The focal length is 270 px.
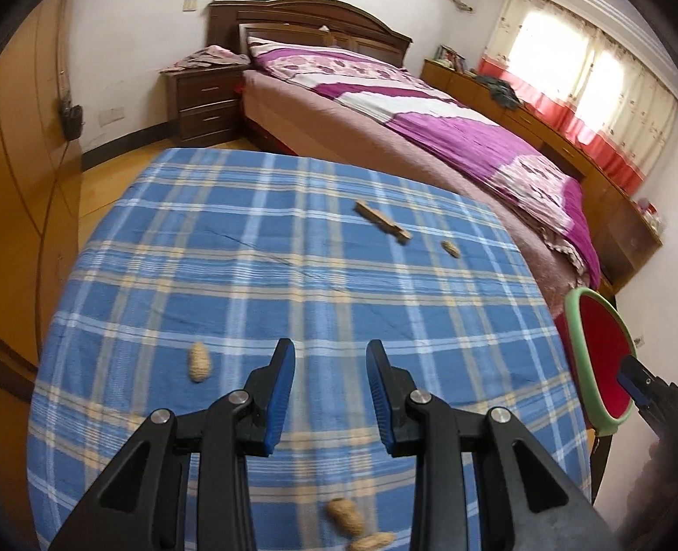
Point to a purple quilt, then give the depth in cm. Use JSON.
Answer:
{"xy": [425, 116], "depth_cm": 92.2}

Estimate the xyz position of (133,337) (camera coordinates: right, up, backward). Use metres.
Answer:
(-0.155, -0.047, -0.155)

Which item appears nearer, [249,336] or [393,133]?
[249,336]

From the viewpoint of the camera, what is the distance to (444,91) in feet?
8.142

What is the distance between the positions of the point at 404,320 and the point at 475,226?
237mm

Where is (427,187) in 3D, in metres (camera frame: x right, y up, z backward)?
(0.142, 0.142, -0.401)

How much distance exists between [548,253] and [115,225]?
91.9 centimetres

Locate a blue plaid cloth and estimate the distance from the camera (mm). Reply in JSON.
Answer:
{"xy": [294, 268], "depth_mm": 233}

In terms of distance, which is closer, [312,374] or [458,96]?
[312,374]

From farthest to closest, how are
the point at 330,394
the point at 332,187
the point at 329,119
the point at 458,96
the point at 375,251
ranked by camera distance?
1. the point at 458,96
2. the point at 329,119
3. the point at 332,187
4. the point at 375,251
5. the point at 330,394

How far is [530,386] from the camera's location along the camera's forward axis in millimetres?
209

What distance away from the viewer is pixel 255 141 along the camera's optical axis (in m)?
1.414

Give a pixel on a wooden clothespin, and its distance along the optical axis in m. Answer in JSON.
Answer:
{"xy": [383, 221], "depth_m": 0.296}

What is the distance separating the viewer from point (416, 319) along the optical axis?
23.1 centimetres

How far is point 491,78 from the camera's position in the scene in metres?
2.086

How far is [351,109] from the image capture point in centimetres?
92.6

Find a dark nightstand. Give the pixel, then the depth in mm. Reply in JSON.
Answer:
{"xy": [204, 102], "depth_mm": 1150}

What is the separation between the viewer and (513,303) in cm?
27.9

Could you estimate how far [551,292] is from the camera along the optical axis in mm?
589

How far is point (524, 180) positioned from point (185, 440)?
0.969 m

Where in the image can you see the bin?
(575, 351)

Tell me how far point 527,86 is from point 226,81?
318.2 centimetres
